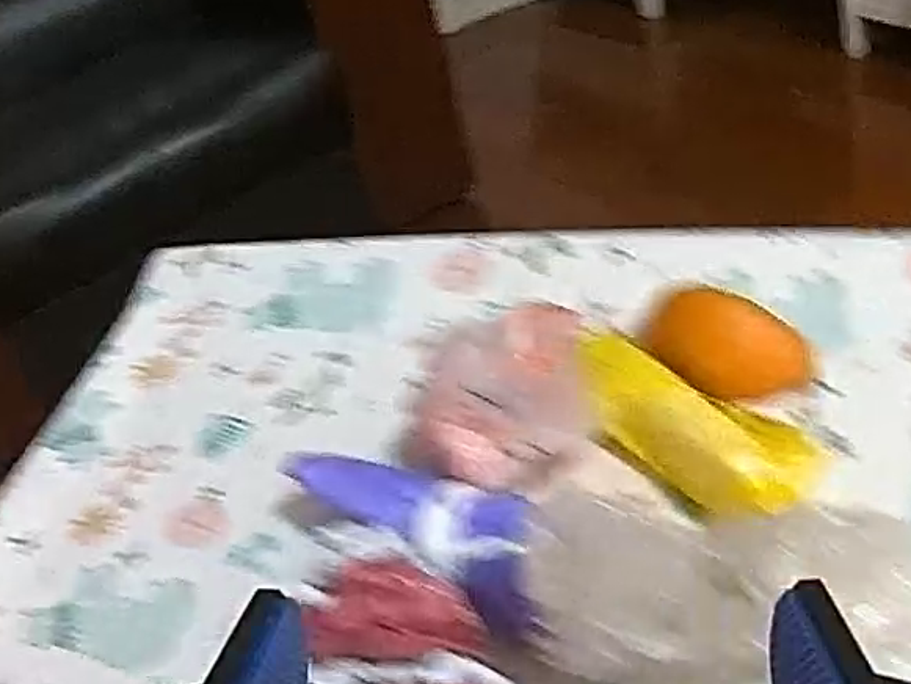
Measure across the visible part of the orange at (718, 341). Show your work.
Real size ≈ 5.6 cm
Edge pixels: (655, 302), (801, 393)
Size in pixels = sqrt((801 - 655)^2 + (393 - 302)^2) = 172 px
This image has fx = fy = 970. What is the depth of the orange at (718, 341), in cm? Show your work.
Distance from the camera = focal length * real size / size in pixels = 970 * 5.6 / 172 = 31.6 cm
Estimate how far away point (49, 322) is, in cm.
110.3
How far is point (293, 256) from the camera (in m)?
0.42
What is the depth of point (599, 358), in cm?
30.0
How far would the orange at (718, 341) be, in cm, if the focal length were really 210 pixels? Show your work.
Distance from the camera = focal length * real size / size in pixels = 210 * 5.6 / 172 = 6.8 cm
